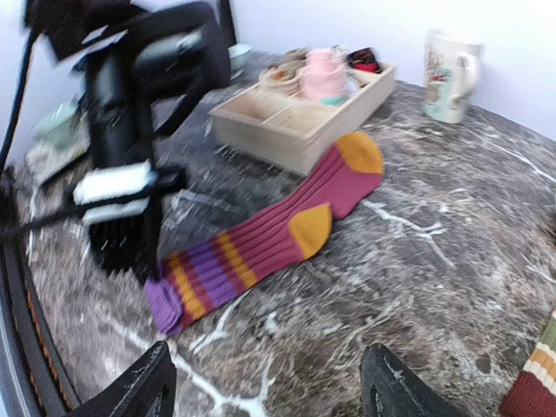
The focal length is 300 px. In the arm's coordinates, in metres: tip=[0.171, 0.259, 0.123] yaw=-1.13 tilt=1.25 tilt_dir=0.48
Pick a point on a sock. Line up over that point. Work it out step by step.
Sock: pixel (213, 273)
Spot straight below the gripper: (289, 406)
Gap right in the picture ≈ -0.063 m
Gap up in the picture ≈ 0.113 m
Picture right, in the arm's axes = (cos(yaw), sin(yaw)) = (cos(-1.13), sin(-1.13)) = (0.427, -0.904)
Picture up, in the arm's axes = (-sin(yaw), cos(yaw)) = (0.904, 0.427)
Move = gap right × picture right + gap up × picture up = -0.063 × (0.427, -0.904) + 0.113 × (0.904, 0.427) = (0.075, 0.105) m
Goal = tip + move = (0.171, 0.259) + (0.075, 0.105) = (0.246, 0.364) m
Distance to move = √(0.075² + 0.105²) = 0.129 m
Lined up already (within 0.02 m)? 0.129 ≥ 0.02, so no
